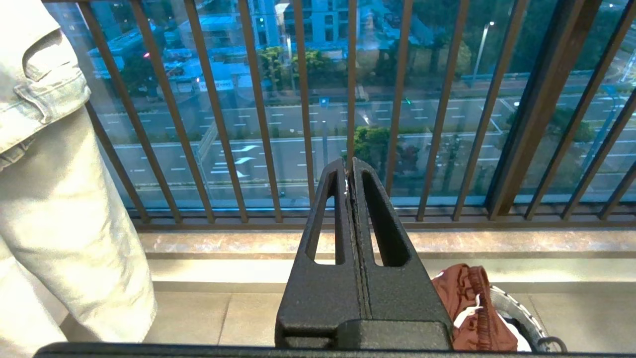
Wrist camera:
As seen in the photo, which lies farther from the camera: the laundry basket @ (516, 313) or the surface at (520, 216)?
The surface at (520, 216).
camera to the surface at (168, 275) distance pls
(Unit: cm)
129.3 cm.
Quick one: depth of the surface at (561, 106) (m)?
0.906 m.
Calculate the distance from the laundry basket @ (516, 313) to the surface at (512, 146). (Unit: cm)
48.9 cm.
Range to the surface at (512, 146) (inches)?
38.9 in.
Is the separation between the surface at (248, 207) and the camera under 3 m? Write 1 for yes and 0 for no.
1
